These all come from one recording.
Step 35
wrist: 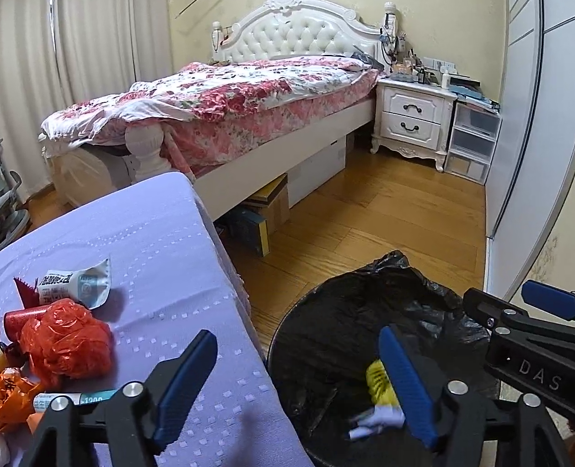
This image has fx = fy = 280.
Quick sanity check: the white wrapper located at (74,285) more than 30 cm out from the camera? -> No.
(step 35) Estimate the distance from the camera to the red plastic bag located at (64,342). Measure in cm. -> From where the picture was taken, the red plastic bag located at (64,342) is about 11.3 cm away.
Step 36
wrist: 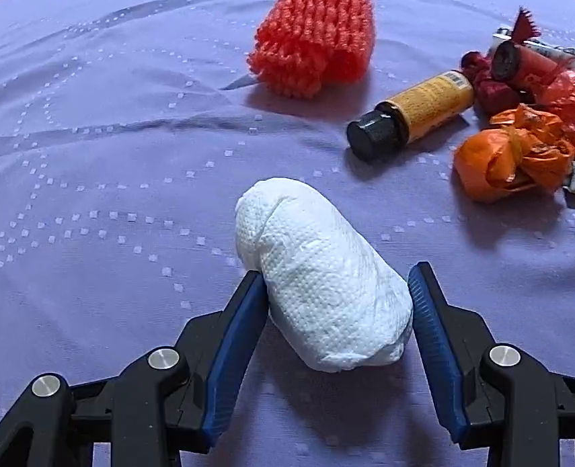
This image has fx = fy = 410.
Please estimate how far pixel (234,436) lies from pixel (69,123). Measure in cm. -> Pixel (234,436) and pixel (69,123) sit about 18.5 cm from each other.
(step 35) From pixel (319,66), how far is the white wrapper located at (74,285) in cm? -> From pixel (319,66) to the white wrapper located at (74,285) it is 158.6 cm.
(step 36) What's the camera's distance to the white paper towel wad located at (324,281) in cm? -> Measured from the camera, the white paper towel wad located at (324,281) is 10.6 cm away.
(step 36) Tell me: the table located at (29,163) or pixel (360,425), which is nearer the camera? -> The nearer to the camera, of the table located at (29,163) and pixel (360,425), is pixel (360,425).
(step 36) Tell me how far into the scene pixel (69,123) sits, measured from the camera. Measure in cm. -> Measured from the camera, pixel (69,123) is 20.6 cm away.
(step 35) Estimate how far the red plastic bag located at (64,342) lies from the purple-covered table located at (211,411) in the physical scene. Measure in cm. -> The direct distance between the purple-covered table located at (211,411) and the red plastic bag located at (64,342) works out to 9.4 cm.
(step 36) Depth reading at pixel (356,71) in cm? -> Pixel (356,71) is at a depth of 19.1 cm.
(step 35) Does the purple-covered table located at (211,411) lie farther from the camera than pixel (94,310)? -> No.
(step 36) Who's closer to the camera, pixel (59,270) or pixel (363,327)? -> Depth-wise, of pixel (59,270) and pixel (363,327), the nearer is pixel (363,327).
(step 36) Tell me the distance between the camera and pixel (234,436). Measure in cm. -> The photo places pixel (234,436) at a depth of 11.8 cm.
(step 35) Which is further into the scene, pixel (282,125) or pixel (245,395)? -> Seen from the camera, of pixel (282,125) and pixel (245,395) the further one is pixel (282,125).
